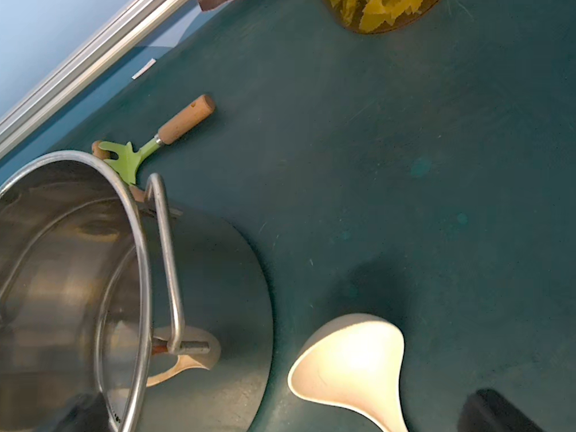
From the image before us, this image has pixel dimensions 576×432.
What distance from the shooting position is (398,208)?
13.55 inches

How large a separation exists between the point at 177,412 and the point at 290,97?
30.9 centimetres

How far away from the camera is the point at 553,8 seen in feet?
1.06

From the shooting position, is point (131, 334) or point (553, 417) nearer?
point (553, 417)

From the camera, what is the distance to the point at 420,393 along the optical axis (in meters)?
0.30

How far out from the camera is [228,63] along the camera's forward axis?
490 millimetres

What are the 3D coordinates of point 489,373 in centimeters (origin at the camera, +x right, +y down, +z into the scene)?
(14.4, 10.5, 28.5)

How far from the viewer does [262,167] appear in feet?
1.39

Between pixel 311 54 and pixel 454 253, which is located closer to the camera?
pixel 454 253

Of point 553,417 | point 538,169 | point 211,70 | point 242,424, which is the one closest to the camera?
point 553,417

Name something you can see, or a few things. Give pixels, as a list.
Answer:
- open pot (226, 293)

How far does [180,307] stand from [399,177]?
0.711 ft

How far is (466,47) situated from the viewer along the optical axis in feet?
1.15

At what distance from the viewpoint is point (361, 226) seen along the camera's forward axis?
35.5 cm

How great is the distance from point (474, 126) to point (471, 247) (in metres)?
0.10

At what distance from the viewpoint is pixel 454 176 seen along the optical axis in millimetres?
329

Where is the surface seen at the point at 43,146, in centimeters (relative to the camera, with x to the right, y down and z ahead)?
(-40.6, -10.8, 62.0)

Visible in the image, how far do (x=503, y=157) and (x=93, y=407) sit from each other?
1.065 ft
